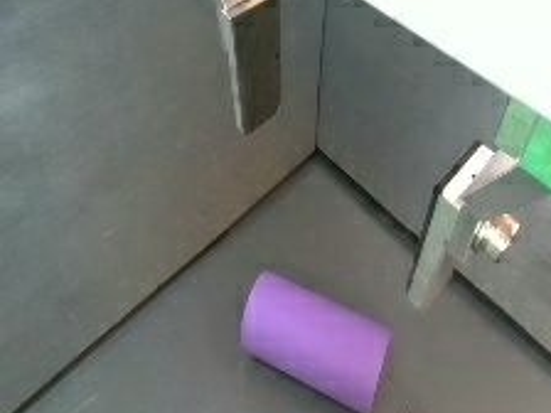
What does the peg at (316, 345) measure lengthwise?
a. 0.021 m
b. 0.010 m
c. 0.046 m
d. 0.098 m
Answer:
d
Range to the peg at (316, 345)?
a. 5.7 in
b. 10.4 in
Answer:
b
